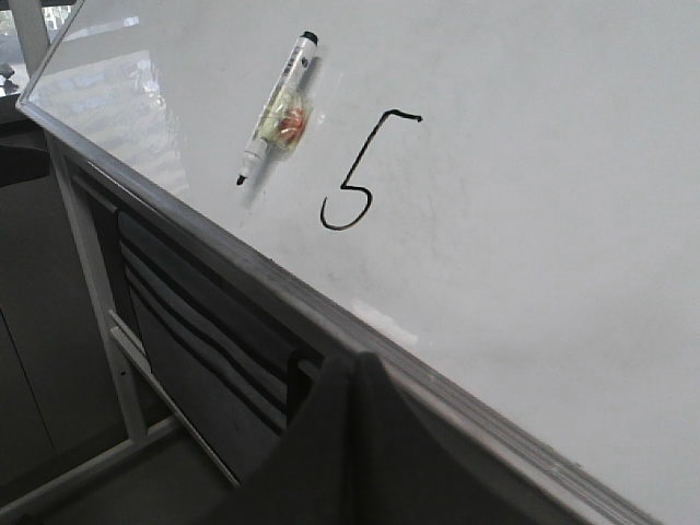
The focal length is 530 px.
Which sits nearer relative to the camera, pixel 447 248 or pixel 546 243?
pixel 546 243

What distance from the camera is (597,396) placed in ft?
0.802

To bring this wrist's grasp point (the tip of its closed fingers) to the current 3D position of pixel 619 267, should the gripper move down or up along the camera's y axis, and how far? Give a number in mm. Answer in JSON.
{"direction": "up", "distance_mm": 24}

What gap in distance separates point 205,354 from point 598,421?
49.8 cm

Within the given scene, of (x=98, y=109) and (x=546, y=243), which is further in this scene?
(x=98, y=109)

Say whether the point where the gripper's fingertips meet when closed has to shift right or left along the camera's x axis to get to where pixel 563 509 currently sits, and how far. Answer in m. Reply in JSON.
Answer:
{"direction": "right", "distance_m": 0.090}

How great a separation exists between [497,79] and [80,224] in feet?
2.685

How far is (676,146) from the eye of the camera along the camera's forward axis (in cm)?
26.2

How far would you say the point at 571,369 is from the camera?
25.4 centimetres

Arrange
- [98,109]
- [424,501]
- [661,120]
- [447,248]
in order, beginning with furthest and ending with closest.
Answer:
[98,109], [447,248], [661,120], [424,501]

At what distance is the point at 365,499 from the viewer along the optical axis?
0.257 feet

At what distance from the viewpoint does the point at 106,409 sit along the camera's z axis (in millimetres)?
1147

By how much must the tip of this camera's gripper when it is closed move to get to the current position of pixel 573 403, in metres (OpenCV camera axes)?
(0.101, 0.038, 0.132)

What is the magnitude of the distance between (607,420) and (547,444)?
0.029 meters

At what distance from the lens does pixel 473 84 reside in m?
0.345

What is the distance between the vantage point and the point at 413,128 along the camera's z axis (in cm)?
36.1

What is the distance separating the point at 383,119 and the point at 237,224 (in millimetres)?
144

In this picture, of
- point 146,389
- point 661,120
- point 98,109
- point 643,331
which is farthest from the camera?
point 146,389

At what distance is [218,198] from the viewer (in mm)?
456

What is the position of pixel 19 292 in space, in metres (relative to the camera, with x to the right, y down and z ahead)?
(-0.587, 0.073, 0.946)

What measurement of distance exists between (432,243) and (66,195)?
2.605 ft

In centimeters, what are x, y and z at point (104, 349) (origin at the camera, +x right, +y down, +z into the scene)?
(-50.5, 19.9, 109.0)

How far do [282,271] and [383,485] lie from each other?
31.9 cm

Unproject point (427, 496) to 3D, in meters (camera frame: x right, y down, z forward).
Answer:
(0.009, 0.030, 0.066)

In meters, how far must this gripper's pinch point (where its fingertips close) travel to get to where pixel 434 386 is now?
0.180

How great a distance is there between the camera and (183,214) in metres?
0.472
